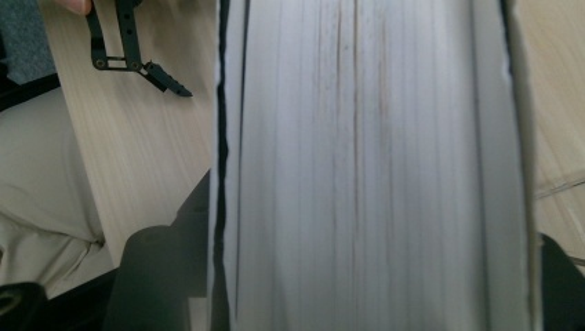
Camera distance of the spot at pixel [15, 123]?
13.0 inches
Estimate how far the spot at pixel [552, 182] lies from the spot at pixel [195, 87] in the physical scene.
12.1 inches
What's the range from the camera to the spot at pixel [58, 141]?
12.8 inches
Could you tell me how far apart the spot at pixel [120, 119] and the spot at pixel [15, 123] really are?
6.5 inches
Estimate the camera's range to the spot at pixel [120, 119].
10.6 inches
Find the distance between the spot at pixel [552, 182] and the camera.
9.3 inches
